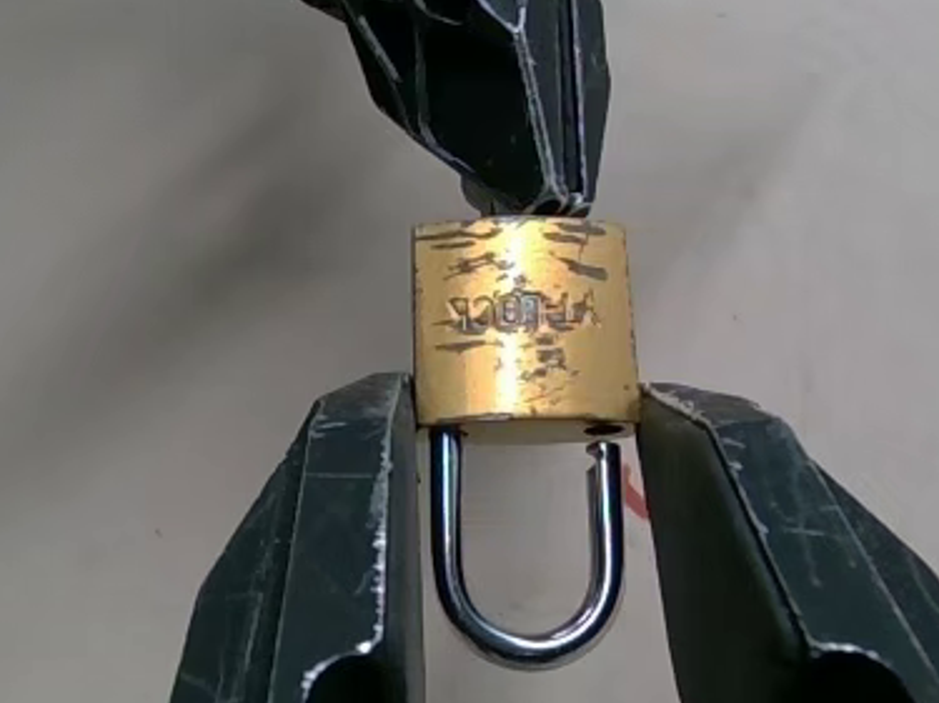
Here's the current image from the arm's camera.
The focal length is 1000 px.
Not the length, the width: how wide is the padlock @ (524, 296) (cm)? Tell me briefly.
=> Looks like 2.0 centimeters.
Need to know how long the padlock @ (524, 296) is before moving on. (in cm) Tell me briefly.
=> Estimated 4.7 centimeters.
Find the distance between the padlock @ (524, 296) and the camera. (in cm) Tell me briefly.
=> That's 10.2 centimeters.
